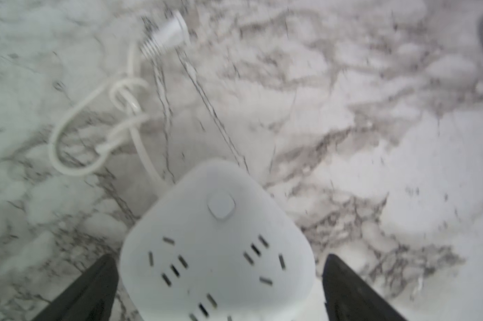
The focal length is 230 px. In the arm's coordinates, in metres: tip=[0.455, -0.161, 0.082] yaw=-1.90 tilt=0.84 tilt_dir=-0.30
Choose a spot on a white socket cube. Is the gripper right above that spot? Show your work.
White socket cube: pixel (216, 246)
Where the gripper would land: (217, 258)
Offset right in the image ~ 0.000 m
Offset up in the image ~ 0.006 m
Image right, in the arm's axes = (cos(yaw), sin(yaw)) = (cos(-1.90), sin(-1.90)) = (-0.323, -0.946)
Image up, in the arm's axes = (-sin(yaw), cos(yaw)) = (0.946, -0.323)
Move = offset right * image right + offset up * image up = 0.000 * (-0.323, -0.946) + 0.006 * (0.946, -0.323) = (0.006, -0.002) m
New position = tip + move = (0.455, -0.161) + (0.006, -0.002) = (0.461, -0.163) m
Distance to move = sqrt(0.006**2 + (-0.002)**2) = 0.006 m
Lined up (within 0.02 m)? 0.006 < 0.02, so yes
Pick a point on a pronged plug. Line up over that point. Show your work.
Pronged plug: pixel (169, 30)
Where the gripper would land: (217, 258)
Offset right in the image ~ -0.040 m
Offset up in the image ~ 0.165 m
Image right, in the arm's axes = (cos(yaw), sin(yaw)) = (cos(-1.90), sin(-1.90)) = (-0.323, -0.946)
Image up, in the arm's axes = (-sin(yaw), cos(yaw)) = (0.946, -0.323)
Move = offset right * image right + offset up * image up = -0.040 * (-0.323, -0.946) + 0.165 * (0.946, -0.323) = (0.169, -0.015) m
New position = tip + move = (0.455, -0.161) + (0.169, -0.015) = (0.624, -0.176) m
Distance to move = sqrt(0.169**2 + (-0.015)**2) = 0.170 m
Already lined up (within 0.02 m)? 0.170 >= 0.02, so no
